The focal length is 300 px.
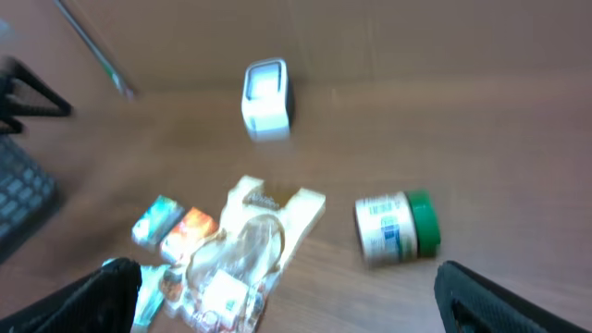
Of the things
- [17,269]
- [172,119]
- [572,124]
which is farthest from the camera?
[172,119]

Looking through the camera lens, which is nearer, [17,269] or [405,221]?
[405,221]

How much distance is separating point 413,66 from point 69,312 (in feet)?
2.01

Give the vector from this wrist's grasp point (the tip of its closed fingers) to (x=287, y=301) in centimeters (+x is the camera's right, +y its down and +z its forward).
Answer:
(-0.7, 12.7, 26.1)

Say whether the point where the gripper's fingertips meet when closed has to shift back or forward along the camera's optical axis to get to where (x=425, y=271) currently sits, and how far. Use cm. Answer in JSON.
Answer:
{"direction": "forward", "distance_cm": 23.9}

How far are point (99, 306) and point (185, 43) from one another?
2.599ft

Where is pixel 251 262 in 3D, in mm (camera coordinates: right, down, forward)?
(-54, 123, 381)

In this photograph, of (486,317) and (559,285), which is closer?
(486,317)

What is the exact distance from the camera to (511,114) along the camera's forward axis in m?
0.45

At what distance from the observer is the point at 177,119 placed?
758mm

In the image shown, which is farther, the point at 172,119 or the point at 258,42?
the point at 172,119

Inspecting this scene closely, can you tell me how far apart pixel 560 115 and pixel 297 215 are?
1.315 feet

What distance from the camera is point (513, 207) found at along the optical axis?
353 millimetres

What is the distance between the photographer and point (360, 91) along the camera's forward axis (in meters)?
0.61

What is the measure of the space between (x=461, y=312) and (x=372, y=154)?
411 millimetres

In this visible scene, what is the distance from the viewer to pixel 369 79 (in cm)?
62.1

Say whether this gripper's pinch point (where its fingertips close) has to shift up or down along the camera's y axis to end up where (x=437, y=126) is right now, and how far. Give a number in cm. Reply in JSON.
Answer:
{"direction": "up", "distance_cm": 9.7}

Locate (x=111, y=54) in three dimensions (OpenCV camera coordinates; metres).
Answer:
(-0.557, -0.340, 0.912)

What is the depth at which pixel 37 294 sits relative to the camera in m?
0.48

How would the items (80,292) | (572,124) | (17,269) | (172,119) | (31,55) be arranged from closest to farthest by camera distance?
1. (80,292)
2. (572,124)
3. (17,269)
4. (172,119)
5. (31,55)

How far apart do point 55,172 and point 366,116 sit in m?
0.77

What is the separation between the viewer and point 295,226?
41.4 centimetres

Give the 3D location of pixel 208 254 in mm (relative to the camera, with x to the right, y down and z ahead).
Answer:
(-117, 124, 412)

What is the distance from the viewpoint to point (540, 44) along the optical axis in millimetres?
460

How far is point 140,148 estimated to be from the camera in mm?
713

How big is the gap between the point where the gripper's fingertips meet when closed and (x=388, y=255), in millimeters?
265

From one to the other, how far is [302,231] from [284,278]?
6.7 centimetres
